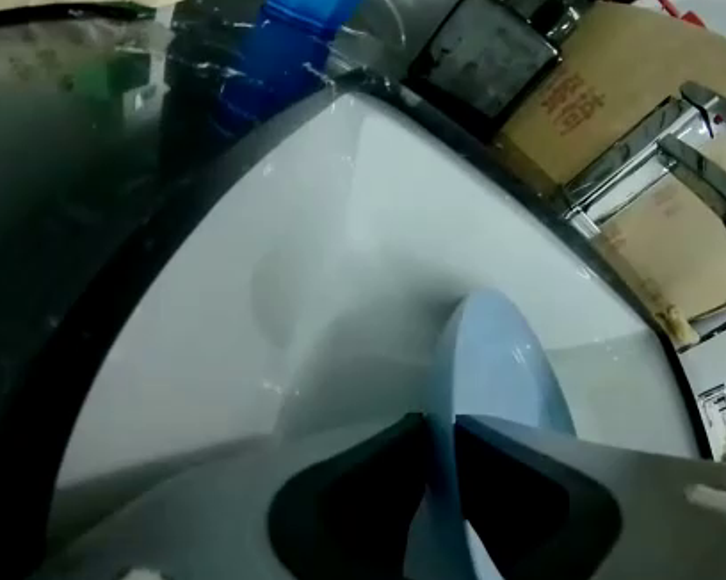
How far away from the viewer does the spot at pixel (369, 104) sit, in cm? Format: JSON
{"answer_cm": 13.0}
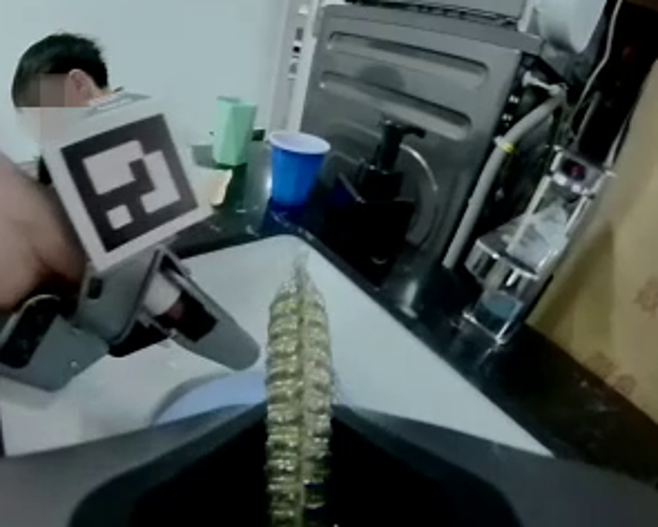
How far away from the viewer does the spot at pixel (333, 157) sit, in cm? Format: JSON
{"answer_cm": 80.1}
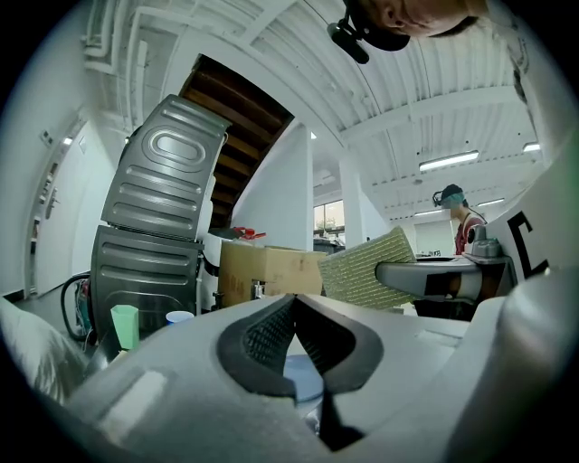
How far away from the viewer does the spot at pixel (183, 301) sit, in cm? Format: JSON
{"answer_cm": 49.7}
